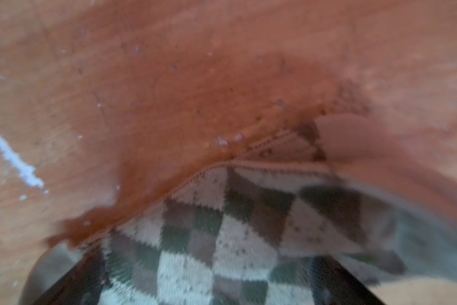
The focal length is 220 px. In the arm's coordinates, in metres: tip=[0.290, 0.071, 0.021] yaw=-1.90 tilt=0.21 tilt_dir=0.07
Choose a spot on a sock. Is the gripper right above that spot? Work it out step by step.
Sock: at (206, 251)
Where the gripper would land: (204, 260)
Offset right in the picture ≈ 0.001 m
Offset up in the picture ≈ 0.004 m
Picture right, in the arm's axes = (cos(yaw), sin(yaw)) = (cos(-1.90), sin(-1.90)) = (-0.323, -0.946)
Picture up, in the arm's axes = (-sin(yaw), cos(yaw)) = (0.946, -0.323)
Move = offset right × picture right + offset up × picture up = 0.001 × (-0.323, -0.946) + 0.004 × (0.946, -0.323) = (0.003, -0.002) m
Goal = tip + move = (0.290, 0.071) + (0.003, -0.002) = (0.293, 0.069) m
Length of the move = √(0.003² + (-0.002)²) = 0.004 m
Lined up (within 0.02 m)? 0.004 < 0.02, so yes
